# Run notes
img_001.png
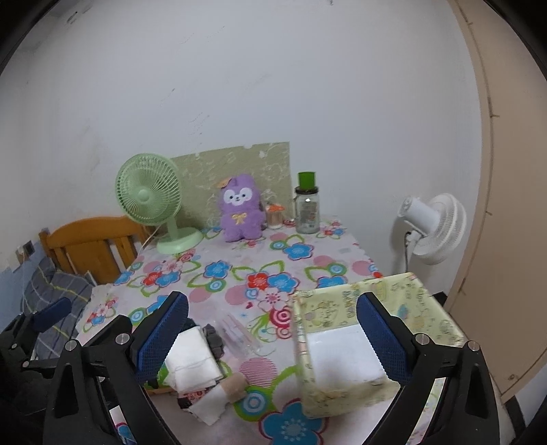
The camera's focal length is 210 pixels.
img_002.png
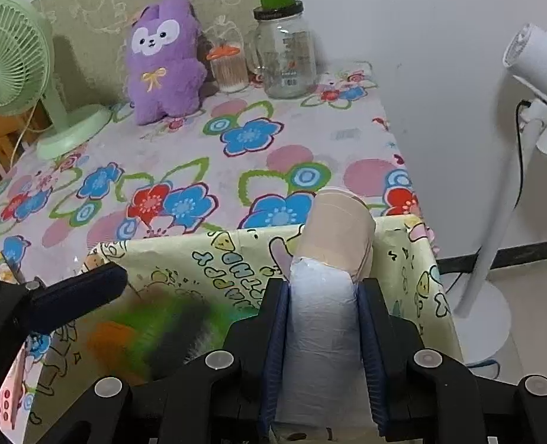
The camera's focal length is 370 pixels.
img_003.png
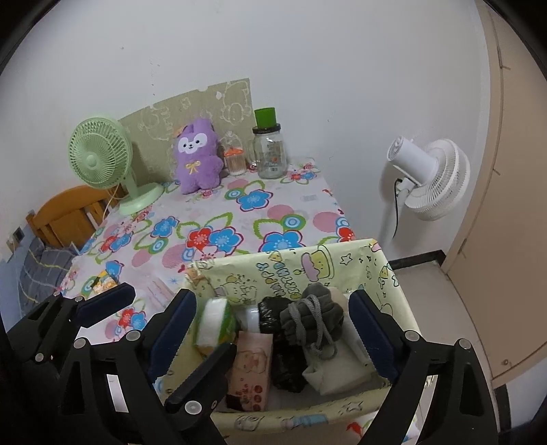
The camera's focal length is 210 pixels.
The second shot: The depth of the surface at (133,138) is fifty-four centimetres.
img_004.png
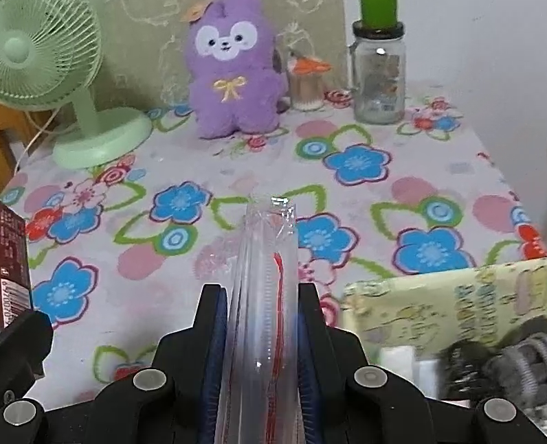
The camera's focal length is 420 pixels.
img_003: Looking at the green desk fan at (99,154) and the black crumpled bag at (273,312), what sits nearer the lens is the black crumpled bag.
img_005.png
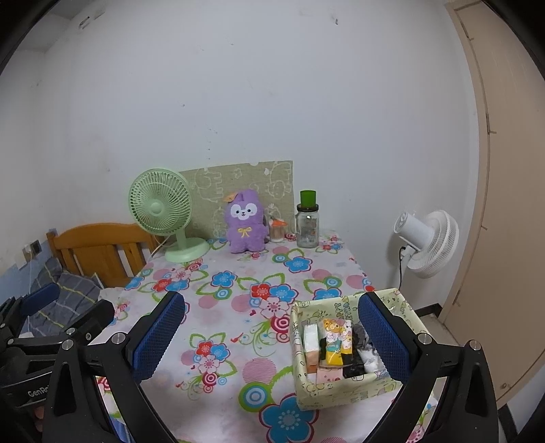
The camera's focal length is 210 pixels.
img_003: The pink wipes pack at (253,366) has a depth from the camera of eighteen centimetres.
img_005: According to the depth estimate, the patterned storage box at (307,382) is nineteen centimetres from the camera.
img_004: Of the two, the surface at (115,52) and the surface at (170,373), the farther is the surface at (115,52).
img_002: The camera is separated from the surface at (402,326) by nine centimetres.
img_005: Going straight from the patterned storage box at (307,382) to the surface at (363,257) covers seventy-nine centimetres.
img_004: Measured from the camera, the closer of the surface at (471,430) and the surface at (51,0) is the surface at (471,430).
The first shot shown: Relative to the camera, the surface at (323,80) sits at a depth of fifty-seven centimetres.
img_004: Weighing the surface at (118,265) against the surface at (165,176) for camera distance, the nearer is the surface at (118,265).
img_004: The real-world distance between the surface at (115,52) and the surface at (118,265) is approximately forty-three centimetres.
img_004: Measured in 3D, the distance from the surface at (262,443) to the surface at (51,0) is fifty centimetres.
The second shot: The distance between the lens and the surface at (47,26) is forty-three centimetres.
